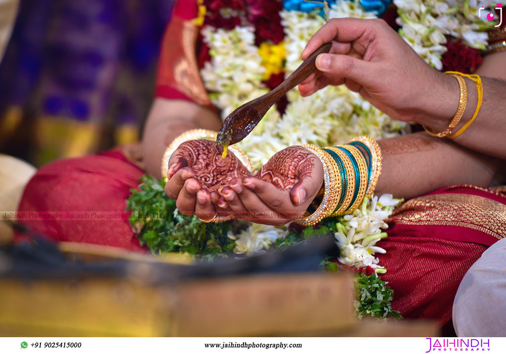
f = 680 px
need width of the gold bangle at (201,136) Maybe 7.5 cm.
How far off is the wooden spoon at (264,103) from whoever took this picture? I'd estimate 60.3 cm.
